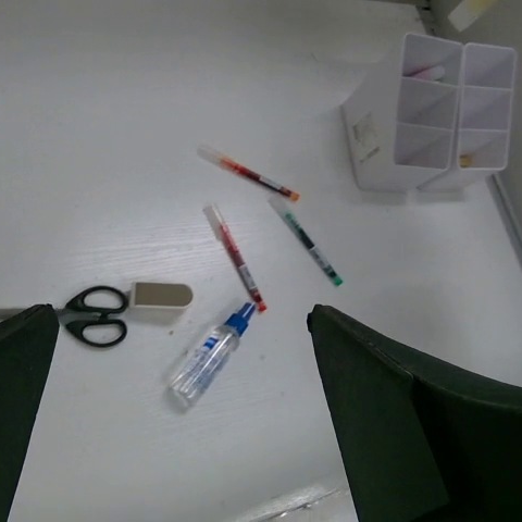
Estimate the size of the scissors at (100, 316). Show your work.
Actual size ≈ 6.6 cm
Edge pixels: (73, 335), (127, 299)
Size in the image = √((127 − 73)² + (335 − 299)²) = 65 px
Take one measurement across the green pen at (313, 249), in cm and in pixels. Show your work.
Actual size ≈ 13.9 cm
Edge pixels: (273, 197), (340, 284)
Size in the image = √((340 − 273)² + (284 − 197)²) = 110 px
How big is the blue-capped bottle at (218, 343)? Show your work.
Actual size ≈ 12.6 cm
Edge pixels: (178, 398), (247, 304)
Size in the image = √((247 − 178)² + (398 − 304)²) = 117 px
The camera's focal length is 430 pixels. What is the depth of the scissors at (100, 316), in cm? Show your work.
Distance = focal length × actual size / size in the image = 430 × 6.6 / 65 = 43.7 cm
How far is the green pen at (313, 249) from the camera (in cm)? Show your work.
Distance = focal length × actual size / size in the image = 430 × 13.9 / 110 = 54.3 cm
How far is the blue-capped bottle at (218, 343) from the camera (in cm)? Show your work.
Distance = focal length × actual size / size in the image = 430 × 12.6 / 117 = 46.3 cm
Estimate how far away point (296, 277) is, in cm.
52.4
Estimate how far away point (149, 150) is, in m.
0.512
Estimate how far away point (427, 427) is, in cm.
7.6
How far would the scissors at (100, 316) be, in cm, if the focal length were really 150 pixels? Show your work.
Distance = focal length × actual size / size in the image = 150 × 6.6 / 65 = 15.2 cm
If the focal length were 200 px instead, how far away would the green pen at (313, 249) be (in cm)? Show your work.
Distance = focal length × actual size / size in the image = 200 × 13.9 / 110 = 25.3 cm
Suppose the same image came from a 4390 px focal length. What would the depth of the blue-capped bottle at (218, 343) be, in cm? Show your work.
Distance = focal length × actual size / size in the image = 4390 × 12.6 / 117 = 472.8 cm
